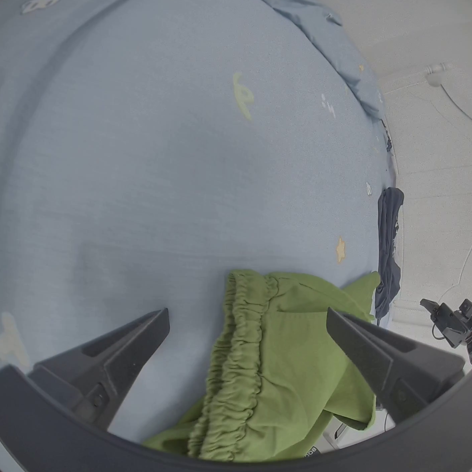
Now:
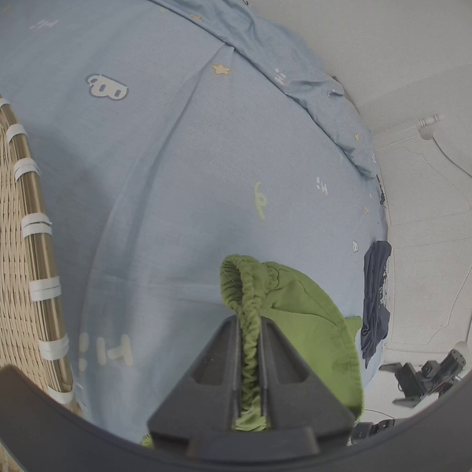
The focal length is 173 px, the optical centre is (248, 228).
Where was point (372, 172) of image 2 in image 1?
[379, 112]
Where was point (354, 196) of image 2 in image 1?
[363, 132]
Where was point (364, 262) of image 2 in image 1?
[377, 209]
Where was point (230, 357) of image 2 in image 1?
on the gripper
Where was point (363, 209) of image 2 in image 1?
[372, 149]
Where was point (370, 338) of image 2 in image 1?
[385, 295]
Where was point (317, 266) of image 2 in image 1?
[332, 203]
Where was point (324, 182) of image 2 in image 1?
[330, 103]
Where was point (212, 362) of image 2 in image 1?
on the gripper
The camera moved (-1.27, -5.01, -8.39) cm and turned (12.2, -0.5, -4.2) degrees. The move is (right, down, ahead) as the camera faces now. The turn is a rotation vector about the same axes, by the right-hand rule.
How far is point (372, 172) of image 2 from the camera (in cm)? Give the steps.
In image 1: (379, 112)
Lens distortion: too large to triangulate
Estimated depth ≈ 64.0 cm
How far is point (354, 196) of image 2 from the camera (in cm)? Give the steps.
In image 1: (363, 132)
Lens distortion: too large to triangulate
Estimated depth ≈ 52.0 cm
